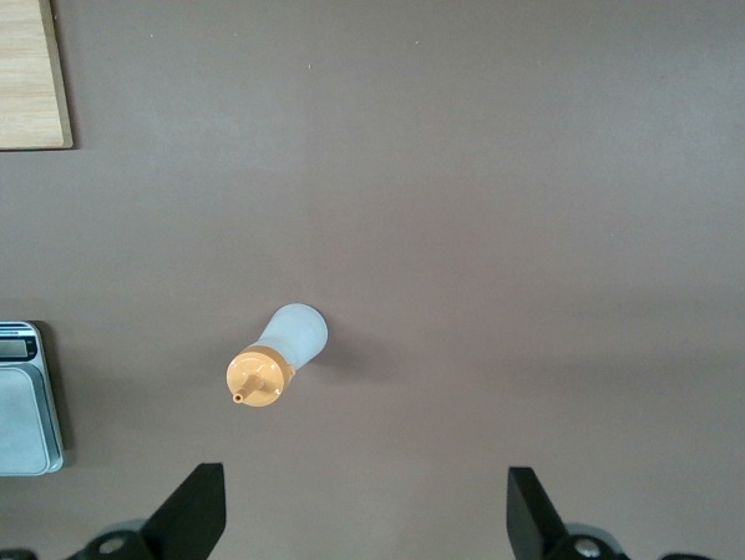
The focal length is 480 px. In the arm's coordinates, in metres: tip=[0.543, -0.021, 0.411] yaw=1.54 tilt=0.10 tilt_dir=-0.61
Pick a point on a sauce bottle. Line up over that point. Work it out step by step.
Sauce bottle: pixel (275, 357)
Going straight down, the gripper lands at: (407, 283)
Offset right in the image ≈ -0.115 m
Offset up in the image ≈ -0.043 m
Image right, in the arm's axes = (cos(yaw), sin(yaw)) = (cos(1.54), sin(1.54)) = (0.031, 1.000)
Image up, in the arm's axes = (-sin(yaw), cos(yaw)) = (-1.000, 0.031)
Move = offset right × image right + offset up × image up = -0.115 × (0.031, 1.000) + (-0.043) × (-1.000, 0.031) = (0.039, -0.116) m
Target = tip + move = (0.543, -0.021) + (0.039, -0.116) = (0.582, -0.137) m
Distance to move = √(0.039² + (-0.116)²) = 0.122 m
Lined up before the move (within 0.02 m)? 0.122 ≥ 0.02, so no
